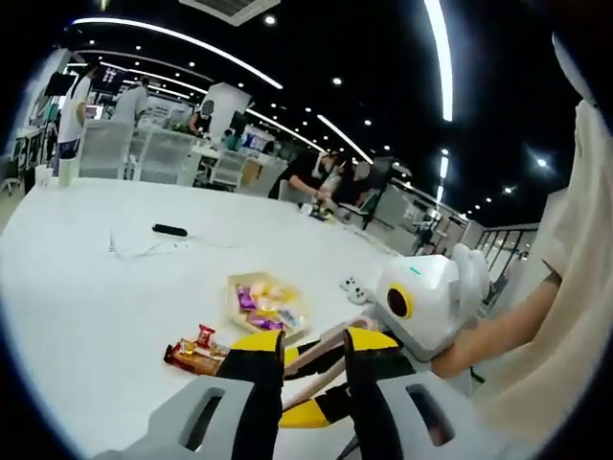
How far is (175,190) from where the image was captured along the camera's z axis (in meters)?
0.821

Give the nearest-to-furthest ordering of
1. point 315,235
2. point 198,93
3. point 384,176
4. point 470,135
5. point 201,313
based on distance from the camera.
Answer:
1. point 201,313
2. point 315,235
3. point 384,176
4. point 470,135
5. point 198,93

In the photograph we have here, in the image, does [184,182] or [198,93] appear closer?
[184,182]

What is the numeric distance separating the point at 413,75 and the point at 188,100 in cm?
538.1

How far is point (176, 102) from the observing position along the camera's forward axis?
358.8 cm

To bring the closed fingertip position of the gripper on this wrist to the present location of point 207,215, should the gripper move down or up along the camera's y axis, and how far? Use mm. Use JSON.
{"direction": "up", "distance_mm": 131}

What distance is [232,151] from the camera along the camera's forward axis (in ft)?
9.117

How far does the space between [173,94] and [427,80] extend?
5818 mm

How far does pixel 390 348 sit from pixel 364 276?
32.75 inches

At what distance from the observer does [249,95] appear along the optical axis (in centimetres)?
421.9

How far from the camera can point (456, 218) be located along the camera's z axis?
4.473 meters

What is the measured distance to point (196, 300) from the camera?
14.07 inches

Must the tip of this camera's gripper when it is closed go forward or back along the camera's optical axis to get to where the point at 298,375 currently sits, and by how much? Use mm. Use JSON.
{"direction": "forward", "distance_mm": 21}

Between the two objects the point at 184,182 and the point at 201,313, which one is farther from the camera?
the point at 184,182

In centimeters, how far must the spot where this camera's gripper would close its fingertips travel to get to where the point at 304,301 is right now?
40.8

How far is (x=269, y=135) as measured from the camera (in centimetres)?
485.0

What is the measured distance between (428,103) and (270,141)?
12.799 feet

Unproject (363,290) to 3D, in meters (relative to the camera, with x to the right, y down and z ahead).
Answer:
(0.175, 0.185, 0.644)

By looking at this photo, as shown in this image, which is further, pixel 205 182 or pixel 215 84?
pixel 215 84

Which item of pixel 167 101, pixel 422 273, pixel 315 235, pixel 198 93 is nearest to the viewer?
pixel 422 273

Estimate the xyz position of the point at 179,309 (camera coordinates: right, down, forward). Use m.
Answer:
(-0.253, 0.143, 0.313)

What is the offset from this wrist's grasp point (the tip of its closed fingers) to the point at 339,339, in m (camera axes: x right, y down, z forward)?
(0.024, 0.028, 0.013)

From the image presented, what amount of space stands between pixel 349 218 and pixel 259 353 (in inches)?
83.65

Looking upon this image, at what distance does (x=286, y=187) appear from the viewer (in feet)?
5.332

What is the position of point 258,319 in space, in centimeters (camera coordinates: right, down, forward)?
(-10.5, 16.8, 37.1)

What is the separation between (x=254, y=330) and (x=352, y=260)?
28.87 inches

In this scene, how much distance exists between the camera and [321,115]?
14.606ft
